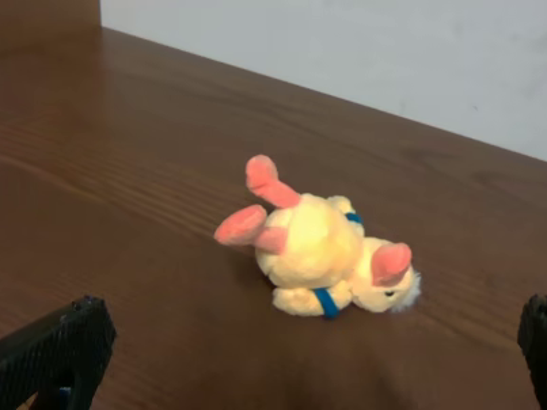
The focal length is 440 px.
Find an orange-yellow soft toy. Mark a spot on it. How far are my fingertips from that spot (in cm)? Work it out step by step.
Where the fingertips would meet: pixel (308, 322), depth ≈ 9.5 cm
Orange-yellow soft toy: pixel (331, 268), depth ≈ 27.9 cm
Forward = object depth − fingertip depth = 27.9 − 9.5 = 18.4 cm
Right of the fingertips ≈ 1.3 cm
Down from the fingertips ≈ 3.0 cm
Total distance = √(forward² + right² + down²) = √(18.4² + 1.3² + 3.0²) = 18.7 cm
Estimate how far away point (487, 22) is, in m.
0.522
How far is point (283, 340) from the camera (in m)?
0.282
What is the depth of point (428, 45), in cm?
55.5
